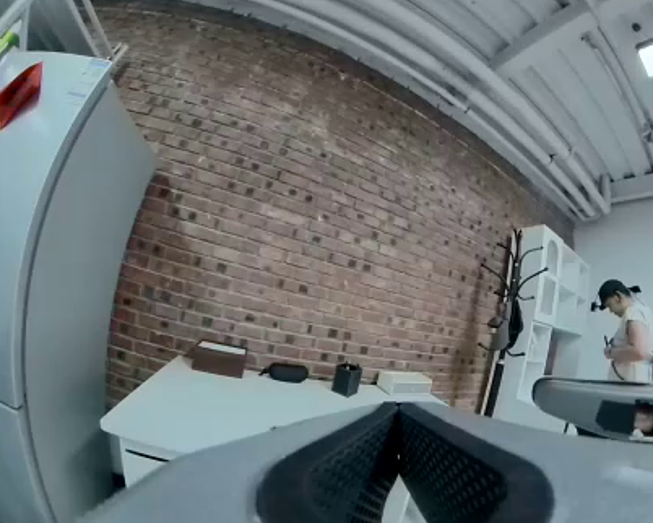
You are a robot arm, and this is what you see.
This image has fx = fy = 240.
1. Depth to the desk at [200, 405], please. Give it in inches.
25.6 inches.
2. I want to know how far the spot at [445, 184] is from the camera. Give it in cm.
141.2 centimetres.
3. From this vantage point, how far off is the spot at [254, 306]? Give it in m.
1.091 metres.
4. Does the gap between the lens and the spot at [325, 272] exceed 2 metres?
No.
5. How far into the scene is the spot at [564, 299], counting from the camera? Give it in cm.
126.8 centimetres.
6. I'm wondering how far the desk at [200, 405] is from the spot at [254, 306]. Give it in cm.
49.4 centimetres.
